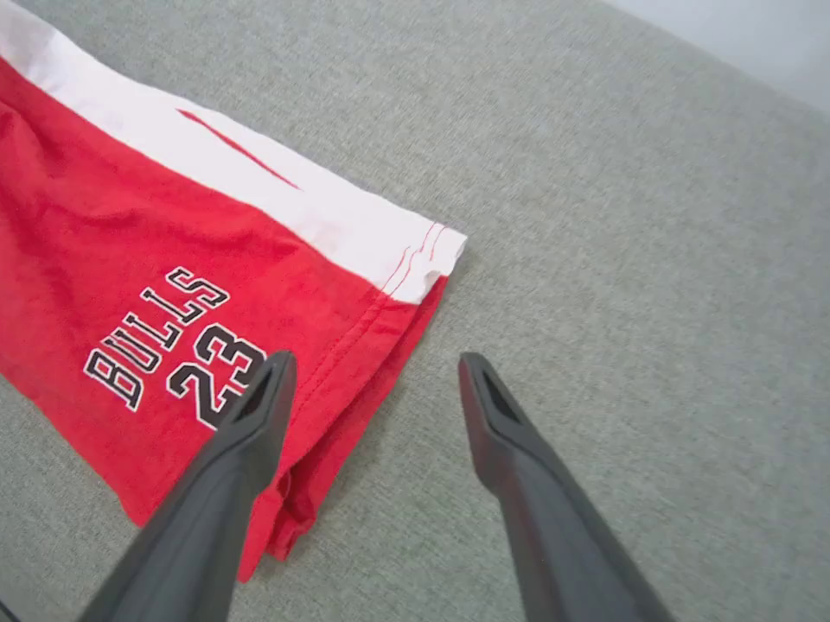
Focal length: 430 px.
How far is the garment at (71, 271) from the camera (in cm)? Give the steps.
Actual span ≈ 15.7 cm
Edges: (13, 384), (165, 91)
Span in the image = √((165 - 13)² + (384 - 91)²) = 330 px
Distance = focal length · actual span / span in the image = 430 · 15.7 / 330 = 20.5 cm
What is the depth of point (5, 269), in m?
0.17
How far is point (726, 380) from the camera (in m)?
0.18
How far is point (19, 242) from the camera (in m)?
0.18
